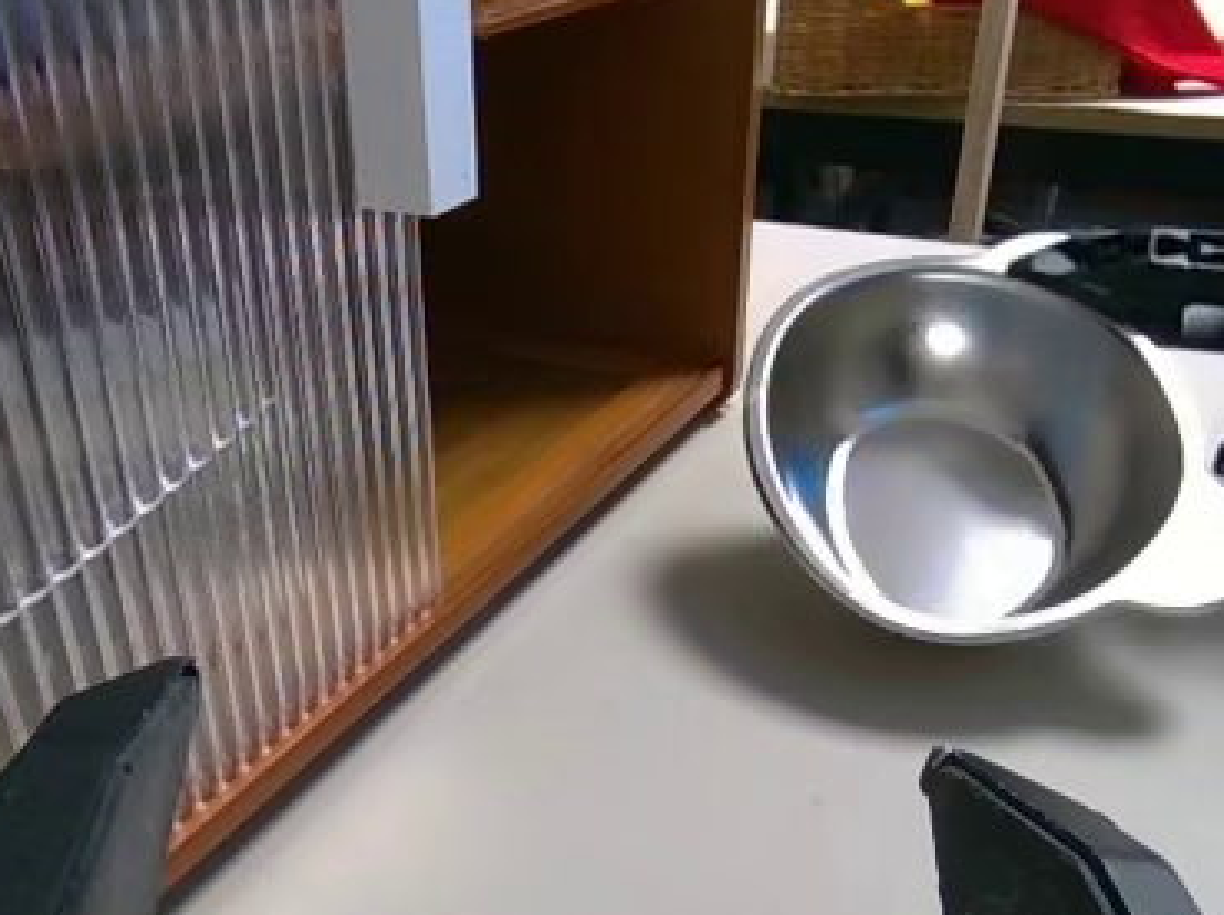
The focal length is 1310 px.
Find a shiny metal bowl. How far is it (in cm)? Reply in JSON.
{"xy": [976, 455], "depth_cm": 38.7}
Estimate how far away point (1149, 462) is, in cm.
35.5
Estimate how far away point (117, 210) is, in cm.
23.0
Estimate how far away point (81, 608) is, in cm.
24.7
